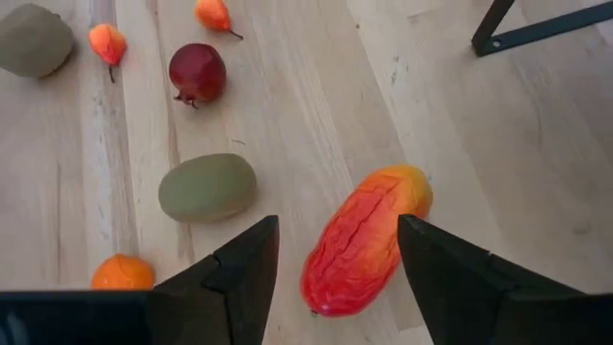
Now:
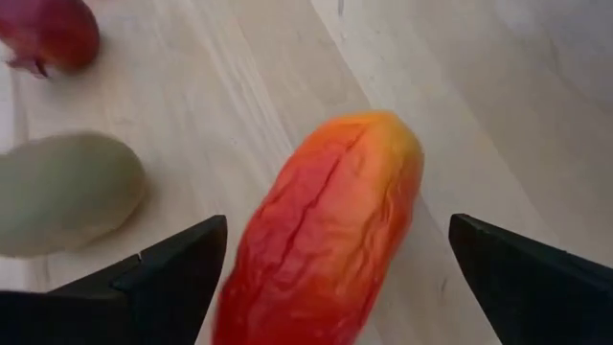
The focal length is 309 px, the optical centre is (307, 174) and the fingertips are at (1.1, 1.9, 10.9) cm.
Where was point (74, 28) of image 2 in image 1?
[217, 79]
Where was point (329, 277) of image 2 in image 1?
[369, 259]
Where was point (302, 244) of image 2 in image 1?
[357, 241]
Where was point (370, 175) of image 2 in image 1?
[398, 209]
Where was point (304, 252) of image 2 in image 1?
[358, 245]
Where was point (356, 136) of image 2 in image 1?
[393, 185]
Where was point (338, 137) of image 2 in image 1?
[383, 184]
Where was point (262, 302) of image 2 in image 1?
[334, 267]
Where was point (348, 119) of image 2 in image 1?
[389, 171]
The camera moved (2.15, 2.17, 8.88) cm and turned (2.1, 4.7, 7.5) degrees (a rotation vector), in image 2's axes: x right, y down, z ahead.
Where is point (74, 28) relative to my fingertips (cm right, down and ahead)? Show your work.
Match in image 1: (217, 79)
Lens distortion: small
Corrected for the turn = (217, 79) rotated by (-2.1, -4.7, -7.5) degrees = (179, 103)
Disparity in x = 179 - 74 = 105 px
Pixels from centre = 179 - 307 = -128 px
Depth = (focal length * move right - pixels from centre * move ahead) / disparity = (309 * 2.15 - (-128) * 8.88) / 105 = (664.35 - (-1136.64)) / 105 = 1800.99 / 105 = 17.2 cm
Right of the camera ≈ -13.2 cm
Down from the camera ≈ -8.2 cm
From the fingertips = (right, down, depth) - fingertips = (-13.2, -8.2, 17.2) - (1.1, 1.9, 10.9) = (-14.3, -10.1, 6.3) cm
Would the fingertips close on that exact spot? no
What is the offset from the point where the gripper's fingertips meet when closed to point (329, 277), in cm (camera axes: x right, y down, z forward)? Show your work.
Match in image 1: (369, 259)
Lens distortion: small
Corrected for the turn = (369, 259) rotated by (-2.1, -4.7, -7.5) degrees = (355, 263)
Disparity in x = 355 - 329 = 26 px
Pixels from centre = 355 - 307 = 48 px
Depth = (focal length * move right - pixels from centre * move ahead) / disparity = (309 * 2.15 - 48 * 8.88) / 26 = (664.35 - 426.24) / 26 = 238.11 / 26 = 9.2 cm
Right of the camera = (x - centre x) * depth / focal length = (329 - 307) * 9.2 / 309 = 0.7 cm
Down from the camera = (y - centre y) * depth / focal length = (277 - 174) * 9.2 / 309 = 3.1 cm
From the fingertips = (right, down, depth) - fingertips = (0.7, 3.1, 9.2) - (1.1, 1.9, 10.9) = (-0.4, 1.2, -1.7) cm
Would the fingertips close on that exact spot? yes
